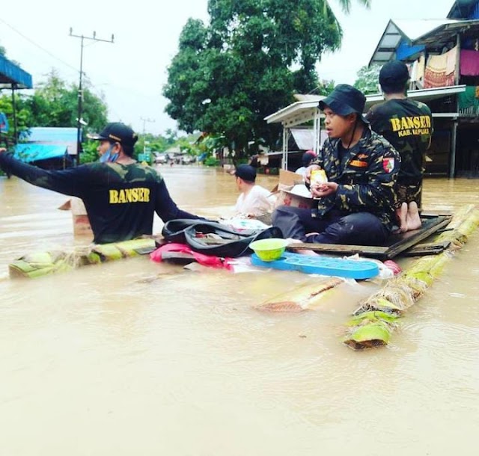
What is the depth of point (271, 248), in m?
3.457
